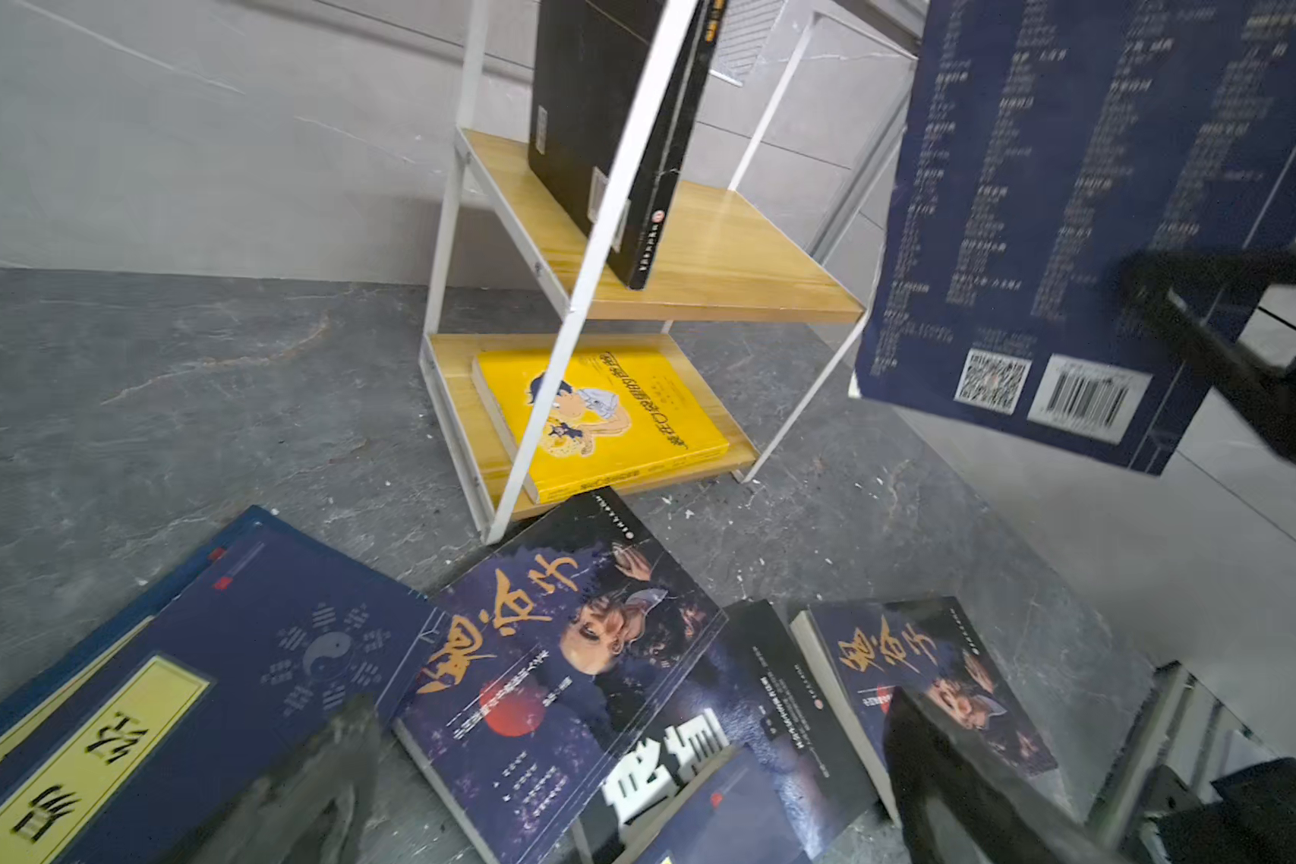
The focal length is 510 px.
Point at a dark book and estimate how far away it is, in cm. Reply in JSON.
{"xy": [585, 624], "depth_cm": 34.4}
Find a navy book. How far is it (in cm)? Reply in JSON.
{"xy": [1112, 130], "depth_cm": 18.6}
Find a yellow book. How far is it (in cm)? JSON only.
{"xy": [626, 428], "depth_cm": 45.8}
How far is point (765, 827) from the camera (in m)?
0.297
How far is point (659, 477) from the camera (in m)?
0.453
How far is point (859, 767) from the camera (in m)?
0.365
